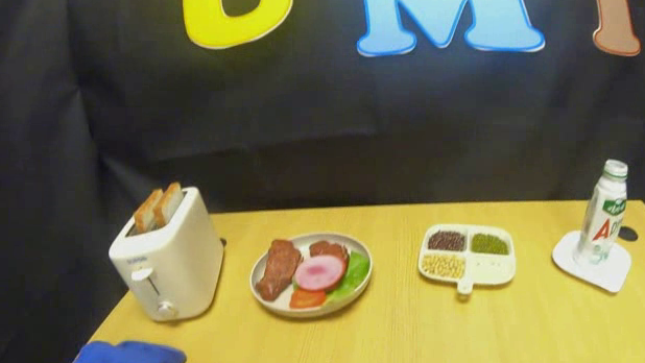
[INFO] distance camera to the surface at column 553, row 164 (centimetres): 56
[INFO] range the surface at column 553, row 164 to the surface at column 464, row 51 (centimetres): 30
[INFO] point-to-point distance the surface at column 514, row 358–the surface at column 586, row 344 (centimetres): 10
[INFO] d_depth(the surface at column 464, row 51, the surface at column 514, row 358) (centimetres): 22
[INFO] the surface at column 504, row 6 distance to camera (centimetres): 45
